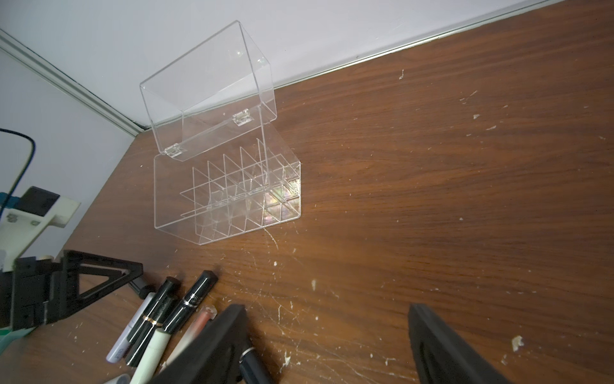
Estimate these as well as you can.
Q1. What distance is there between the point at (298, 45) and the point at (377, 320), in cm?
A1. 44.1

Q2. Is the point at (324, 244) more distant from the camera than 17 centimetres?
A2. Yes

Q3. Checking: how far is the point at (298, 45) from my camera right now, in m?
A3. 0.413

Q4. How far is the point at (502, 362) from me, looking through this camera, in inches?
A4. 6.0

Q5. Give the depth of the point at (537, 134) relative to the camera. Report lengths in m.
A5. 0.214

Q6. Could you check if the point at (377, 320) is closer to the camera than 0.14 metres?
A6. No

